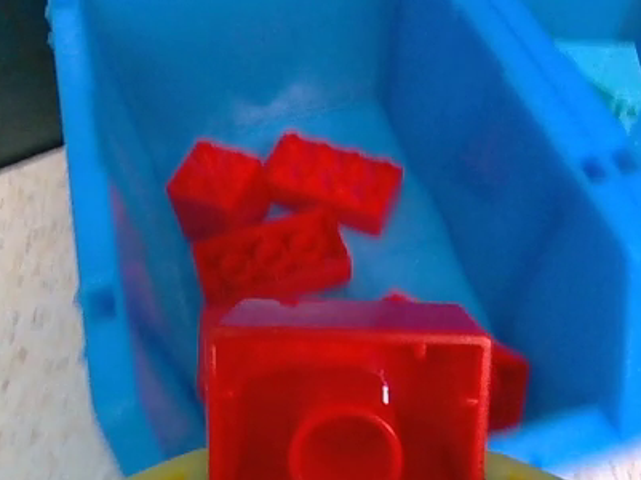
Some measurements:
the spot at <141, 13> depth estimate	0.268 m
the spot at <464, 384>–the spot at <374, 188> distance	0.230 m
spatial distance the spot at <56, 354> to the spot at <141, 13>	0.152 m
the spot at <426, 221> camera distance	0.303 m
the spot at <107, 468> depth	0.246 m
